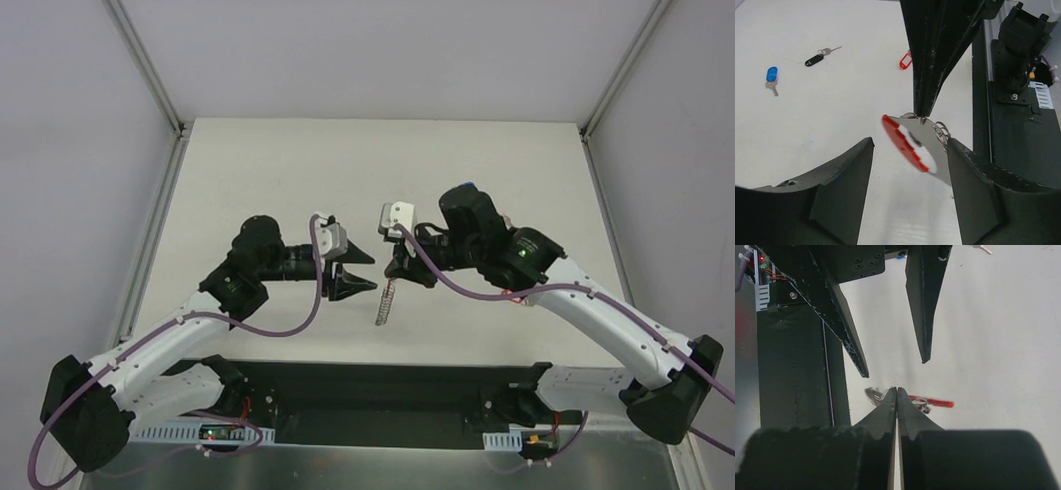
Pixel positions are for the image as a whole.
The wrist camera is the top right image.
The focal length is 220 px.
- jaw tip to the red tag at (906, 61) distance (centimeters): 38.8
